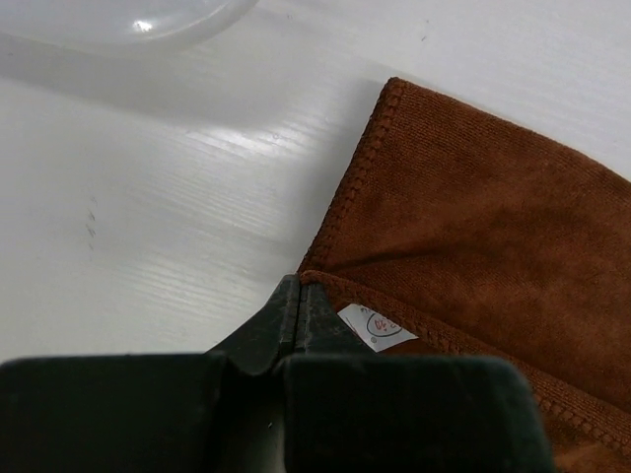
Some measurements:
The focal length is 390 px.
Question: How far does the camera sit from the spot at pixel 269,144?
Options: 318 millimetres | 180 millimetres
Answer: 180 millimetres

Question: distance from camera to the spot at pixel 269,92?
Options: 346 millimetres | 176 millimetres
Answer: 176 millimetres

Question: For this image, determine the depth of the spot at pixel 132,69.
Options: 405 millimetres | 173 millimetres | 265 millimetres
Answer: 173 millimetres

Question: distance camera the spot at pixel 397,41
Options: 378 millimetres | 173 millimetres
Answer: 173 millimetres

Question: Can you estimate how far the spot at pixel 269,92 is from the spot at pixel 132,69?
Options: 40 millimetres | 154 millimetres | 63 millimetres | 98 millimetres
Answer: 63 millimetres

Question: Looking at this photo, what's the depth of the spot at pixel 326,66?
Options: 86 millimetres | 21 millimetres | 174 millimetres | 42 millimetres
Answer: 174 millimetres

